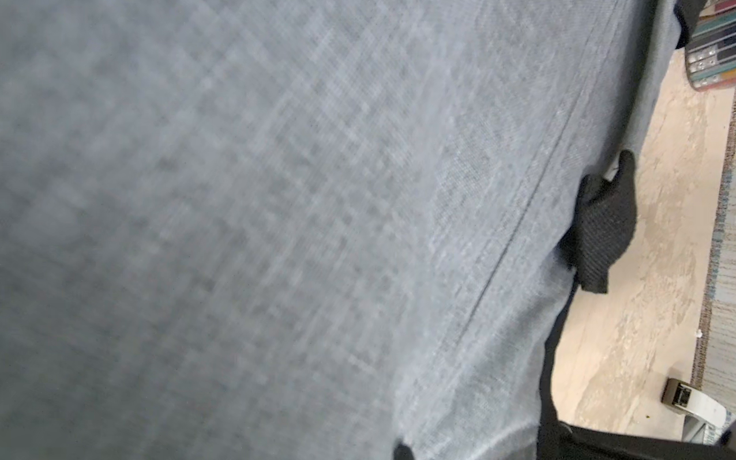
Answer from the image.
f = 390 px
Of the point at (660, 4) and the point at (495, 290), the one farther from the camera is the point at (660, 4).
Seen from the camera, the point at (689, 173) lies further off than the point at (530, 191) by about 213mm.
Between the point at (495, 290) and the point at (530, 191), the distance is 34mm.
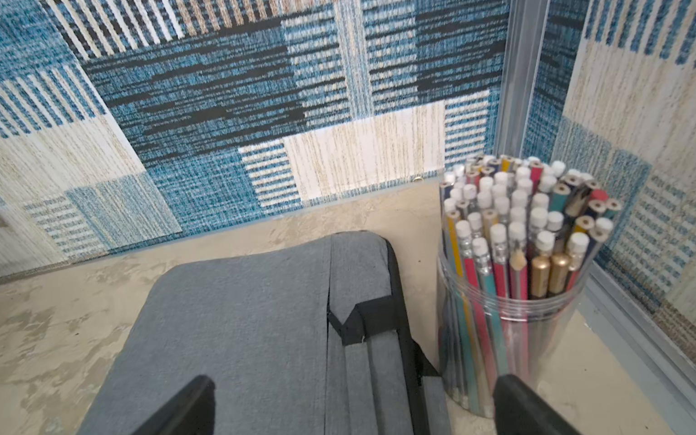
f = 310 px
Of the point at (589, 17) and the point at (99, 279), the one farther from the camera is the point at (99, 279).
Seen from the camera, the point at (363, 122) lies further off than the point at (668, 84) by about 217mm.
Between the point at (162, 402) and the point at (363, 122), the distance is 406mm.
